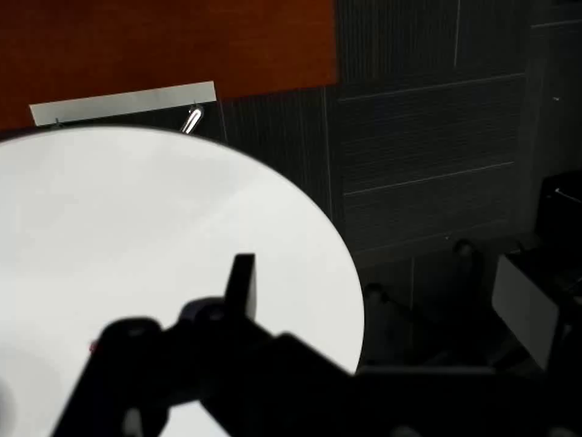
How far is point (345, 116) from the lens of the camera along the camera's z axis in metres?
1.265

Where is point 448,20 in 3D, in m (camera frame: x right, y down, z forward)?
(0.437, -0.548, 1.239)

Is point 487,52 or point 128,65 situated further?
point 487,52

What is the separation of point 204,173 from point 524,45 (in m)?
1.259

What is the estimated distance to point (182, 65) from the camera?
107.2 centimetres

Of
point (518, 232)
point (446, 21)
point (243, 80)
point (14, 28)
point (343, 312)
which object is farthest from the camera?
point (518, 232)

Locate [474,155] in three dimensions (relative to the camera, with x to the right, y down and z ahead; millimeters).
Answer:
(595, -205, 1439)

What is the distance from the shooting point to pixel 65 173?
16.97 inches

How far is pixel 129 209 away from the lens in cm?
46.3

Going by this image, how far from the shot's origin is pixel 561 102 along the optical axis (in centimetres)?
145.3

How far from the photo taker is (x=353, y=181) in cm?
135.1

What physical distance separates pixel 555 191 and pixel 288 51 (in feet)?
3.484

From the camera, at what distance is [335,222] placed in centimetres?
139.8

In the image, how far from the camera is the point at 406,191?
1.421 metres

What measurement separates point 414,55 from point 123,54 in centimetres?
77.1

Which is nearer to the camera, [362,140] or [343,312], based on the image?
[343,312]

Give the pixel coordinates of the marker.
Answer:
(93,347)

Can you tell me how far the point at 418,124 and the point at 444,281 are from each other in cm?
61.3
